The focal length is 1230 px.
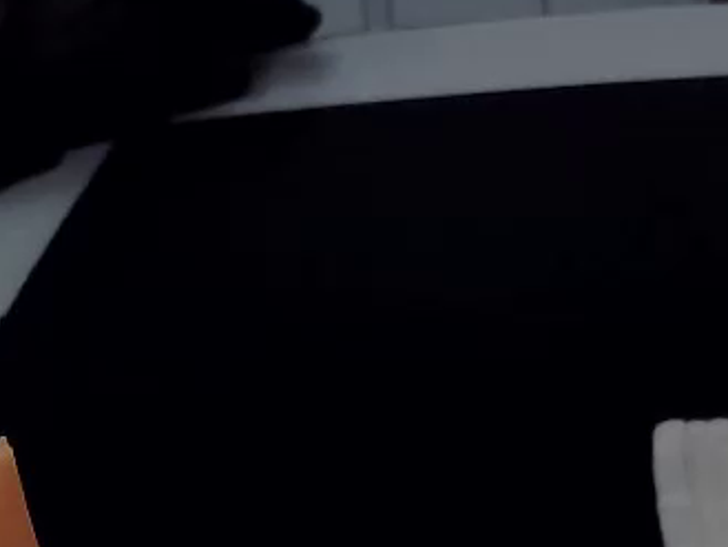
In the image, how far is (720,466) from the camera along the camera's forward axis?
44.3 centimetres

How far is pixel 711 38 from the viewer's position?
98.1cm

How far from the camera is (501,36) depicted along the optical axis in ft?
3.443

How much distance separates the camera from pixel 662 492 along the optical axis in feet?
1.432

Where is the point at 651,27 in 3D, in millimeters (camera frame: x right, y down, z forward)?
(248, -215, 1027)

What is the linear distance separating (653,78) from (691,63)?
8.0 centimetres

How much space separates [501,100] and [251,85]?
0.249m

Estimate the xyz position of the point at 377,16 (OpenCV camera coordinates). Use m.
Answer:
(0.031, -0.771, 3.612)

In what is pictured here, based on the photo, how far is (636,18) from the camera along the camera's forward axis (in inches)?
41.79

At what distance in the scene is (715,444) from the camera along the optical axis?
0.457m

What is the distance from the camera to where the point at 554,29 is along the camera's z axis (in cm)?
105.0

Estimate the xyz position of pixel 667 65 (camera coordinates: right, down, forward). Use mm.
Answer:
(237, -165, 930)

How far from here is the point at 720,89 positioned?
826 millimetres

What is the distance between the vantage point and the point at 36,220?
0.799 metres

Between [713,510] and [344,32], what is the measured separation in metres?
3.324
